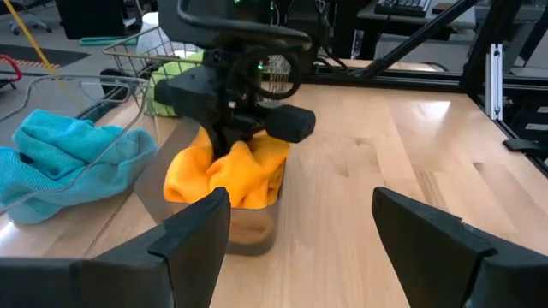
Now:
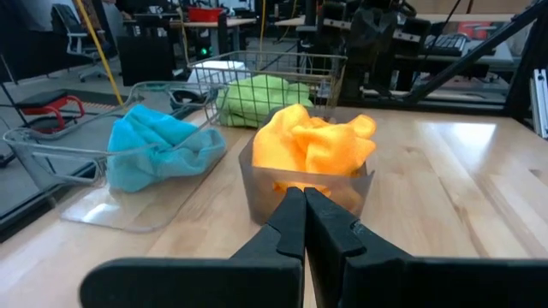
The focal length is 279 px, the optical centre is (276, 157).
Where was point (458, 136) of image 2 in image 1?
[411, 120]
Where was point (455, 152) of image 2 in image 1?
[405, 143]
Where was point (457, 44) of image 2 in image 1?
[421, 3]
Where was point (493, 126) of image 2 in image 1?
[447, 105]
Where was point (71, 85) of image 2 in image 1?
[2, 38]
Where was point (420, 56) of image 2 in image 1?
[383, 15]
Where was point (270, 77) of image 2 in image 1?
hidden
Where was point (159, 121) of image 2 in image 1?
[62, 135]
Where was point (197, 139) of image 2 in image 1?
[117, 148]
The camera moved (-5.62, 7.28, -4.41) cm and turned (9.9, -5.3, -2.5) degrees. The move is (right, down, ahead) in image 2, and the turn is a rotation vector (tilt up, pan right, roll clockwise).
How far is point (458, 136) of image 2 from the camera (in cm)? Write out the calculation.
Same point in image 1: (411, 120)
Lens distortion: small
With the camera's turn undone = (411, 120) rotated by (-9.9, 5.3, 2.5) degrees = (444, 175)
Shift in y = 175 - 136 = 39 px
Pixels from centre = 175 - 157 = 18 px
Depth = (focal length * move down - pixels from centre * move ahead) / shift = (279 * 7.28 - 18 * (-4.41)) / 39 = (2031.12 - (-79.38)) / 39 = 2110.5 / 39 = 54.1 cm
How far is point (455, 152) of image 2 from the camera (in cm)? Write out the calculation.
Same point in image 1: (405, 143)
Lens distortion: small
With the camera's turn undone = (405, 143) rotated by (-9.9, 5.3, 2.5) degrees = (439, 199)
Shift in y = 199 - 152 = 47 px
Pixels from centre = 199 - 157 = 42 px
Depth = (focal length * move down - pixels from centre * move ahead) / shift = (279 * 7.28 - 42 * (-4.41)) / 47 = (2031.12 - (-185.22)) / 47 = 2216.34 / 47 = 47.2 cm
